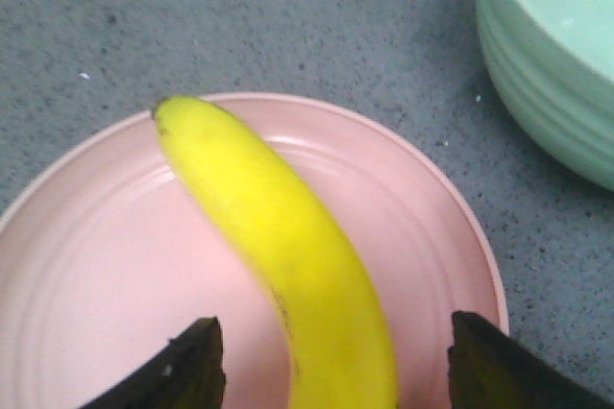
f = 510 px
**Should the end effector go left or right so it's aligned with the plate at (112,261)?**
left

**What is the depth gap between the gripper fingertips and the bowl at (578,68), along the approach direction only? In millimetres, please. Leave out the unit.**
69

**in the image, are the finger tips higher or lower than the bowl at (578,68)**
lower

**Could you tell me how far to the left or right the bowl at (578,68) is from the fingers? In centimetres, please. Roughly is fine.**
right by 8

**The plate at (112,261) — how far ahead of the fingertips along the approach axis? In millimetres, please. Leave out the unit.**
104

